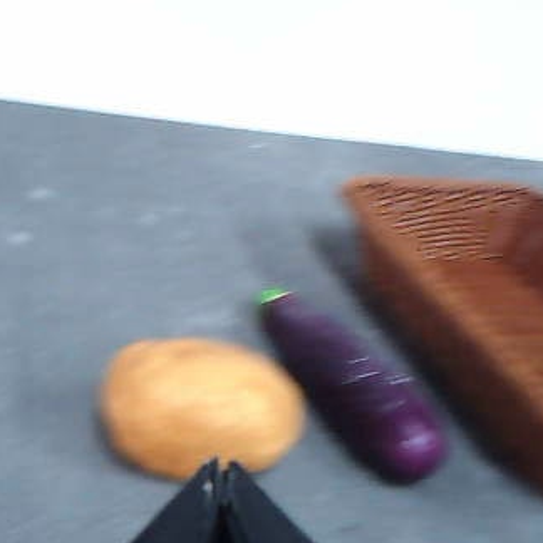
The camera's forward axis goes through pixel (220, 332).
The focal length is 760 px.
Identify the dark purple vegetable and give its position relative to the camera as x, y, z in millimetres, using the axes x right, y down, z forward. (73, 35, 365)
